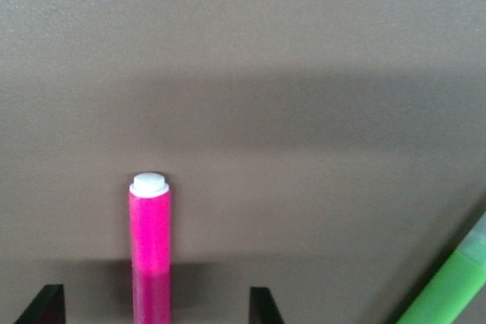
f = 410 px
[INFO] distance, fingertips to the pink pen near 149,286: 10 millimetres
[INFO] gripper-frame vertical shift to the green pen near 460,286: up 6 millimetres
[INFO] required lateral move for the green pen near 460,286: right
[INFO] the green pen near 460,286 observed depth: 164 millimetres
